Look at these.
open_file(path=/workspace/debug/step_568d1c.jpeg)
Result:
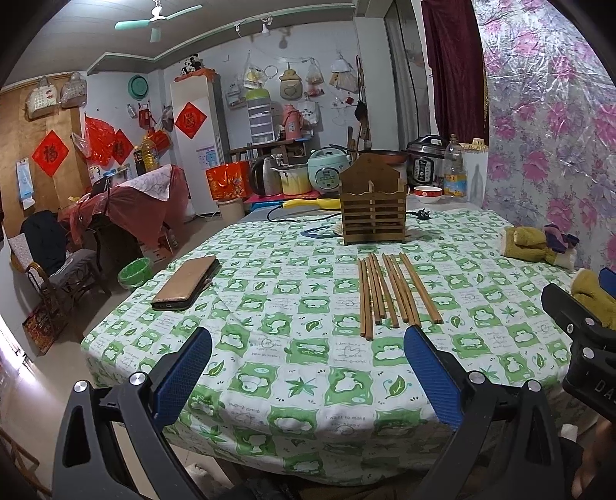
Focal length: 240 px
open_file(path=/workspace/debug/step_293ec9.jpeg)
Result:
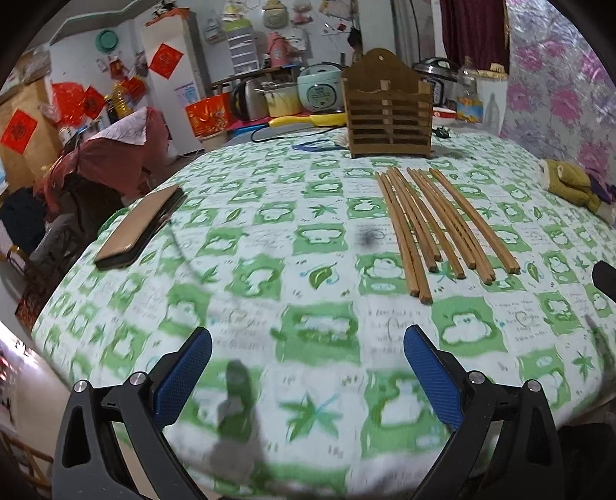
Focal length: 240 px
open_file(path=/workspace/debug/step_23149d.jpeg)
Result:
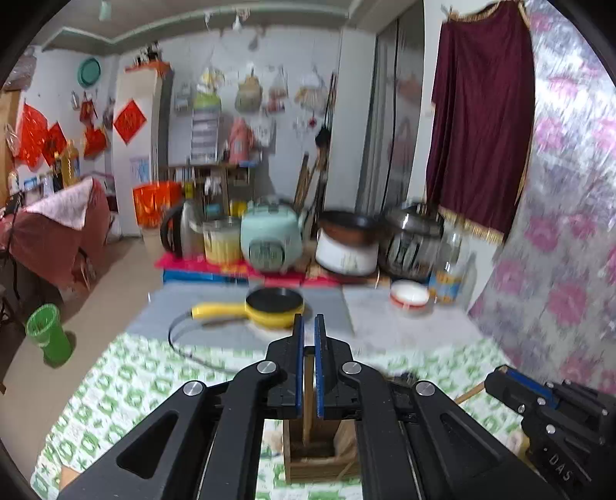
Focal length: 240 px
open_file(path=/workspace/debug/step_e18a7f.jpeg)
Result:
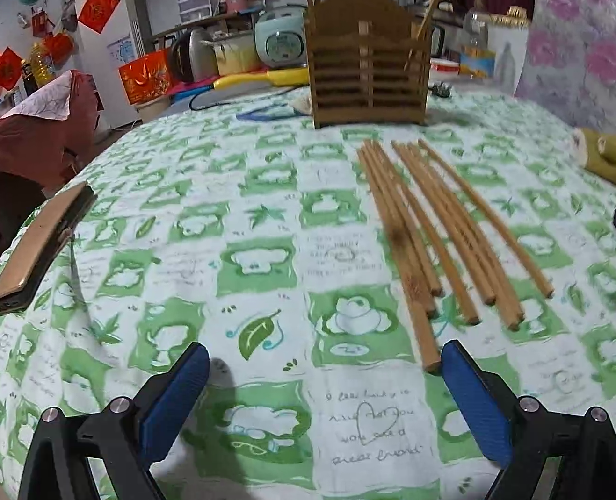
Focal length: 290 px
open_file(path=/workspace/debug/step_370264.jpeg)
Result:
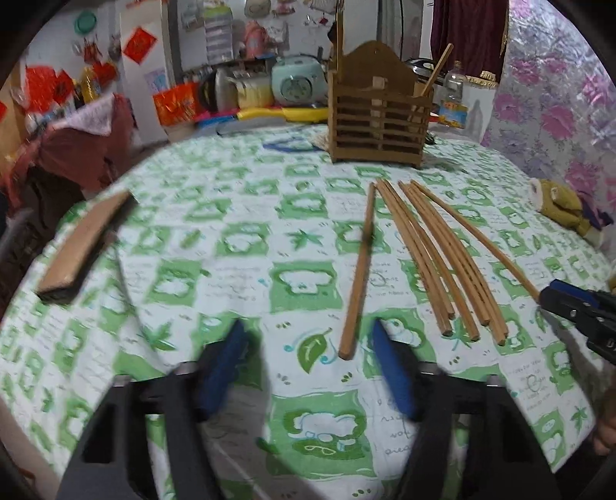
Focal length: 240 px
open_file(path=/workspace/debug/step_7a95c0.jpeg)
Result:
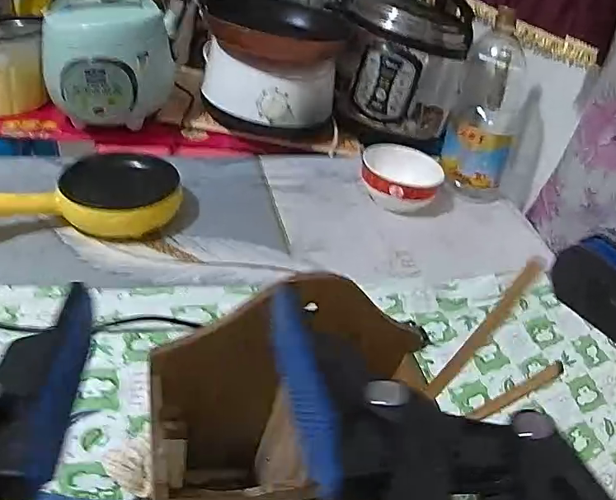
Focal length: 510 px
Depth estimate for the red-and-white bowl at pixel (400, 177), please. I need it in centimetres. 68.6
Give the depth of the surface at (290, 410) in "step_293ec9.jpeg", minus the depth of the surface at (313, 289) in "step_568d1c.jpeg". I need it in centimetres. -27.4
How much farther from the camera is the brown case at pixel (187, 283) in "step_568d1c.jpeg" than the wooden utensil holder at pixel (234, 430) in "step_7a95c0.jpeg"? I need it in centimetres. 12.2
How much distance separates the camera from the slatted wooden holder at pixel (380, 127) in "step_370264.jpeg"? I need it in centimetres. 28.3
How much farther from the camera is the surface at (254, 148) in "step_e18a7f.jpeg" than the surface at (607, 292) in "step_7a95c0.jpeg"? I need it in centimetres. 16.0
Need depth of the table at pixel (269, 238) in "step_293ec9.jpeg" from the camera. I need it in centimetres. 20.7
